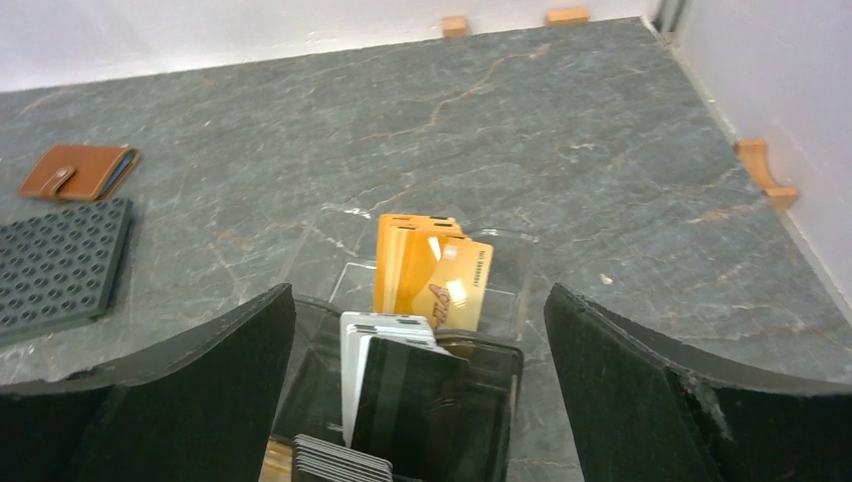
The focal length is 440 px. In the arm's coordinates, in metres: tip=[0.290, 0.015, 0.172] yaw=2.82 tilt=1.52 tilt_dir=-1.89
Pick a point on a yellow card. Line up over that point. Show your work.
Yellow card: at (445, 268)
Where the gripper would land: (445, 398)
Error right in the picture: about 0.003 m
Error up in the picture: about 0.085 m
Picture right, in the arm's axes = (cos(yaw), sin(yaw)) = (cos(2.82), sin(2.82)) = (-0.949, 0.316)
Picture up, in the arm's axes = (-sin(yaw), cos(yaw)) = (-0.316, -0.949)
Move = error right * picture right + error up * picture up = 0.003 * (-0.949, 0.316) + 0.085 * (-0.316, -0.949) = (-0.030, -0.080) m
Goal = tip + move = (0.290, 0.015) + (-0.030, -0.080) = (0.260, -0.065) m
Length of the move = sqrt((-0.030)^2 + (-0.080)^2) = 0.085 m
Lined up before moving (within 0.02 m)? 0.085 >= 0.02, so no
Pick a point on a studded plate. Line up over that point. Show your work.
Studded plate: at (60, 246)
Where the gripper would land: (445, 398)
Error right in the picture: about -0.348 m
Error up in the picture: about 0.153 m
Picture right, in the arm's axes = (cos(yaw), sin(yaw)) = (cos(2.82), sin(2.82)) = (-0.949, 0.316)
Picture up, in the arm's axes = (-sin(yaw), cos(yaw)) = (-0.316, -0.949)
Move = error right * picture right + error up * picture up = -0.348 * (-0.949, 0.316) + 0.153 * (-0.316, -0.949) = (0.282, -0.255) m
Goal = tip + move = (0.290, 0.015) + (0.282, -0.255) = (0.572, -0.240) m
Length of the move = sqrt(0.282^2 + (-0.255)^2) = 0.380 m
Lined up before moving (within 0.02 m)? 0.380 >= 0.02, so no
